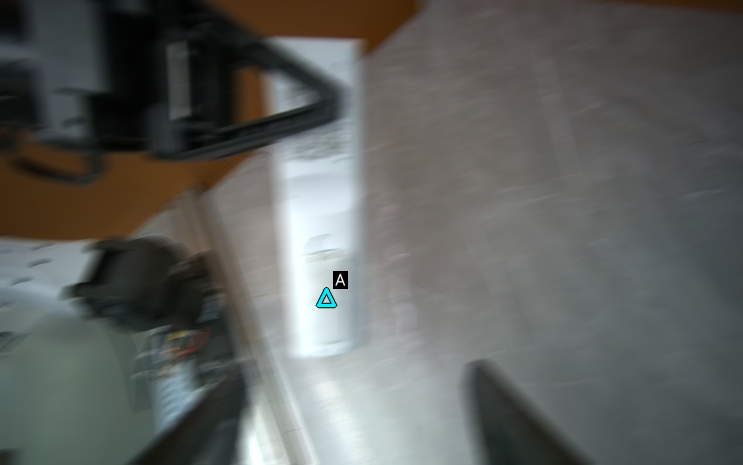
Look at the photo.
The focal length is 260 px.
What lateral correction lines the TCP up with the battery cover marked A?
21 millimetres left, approximately.
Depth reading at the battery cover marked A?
163 millimetres or so.
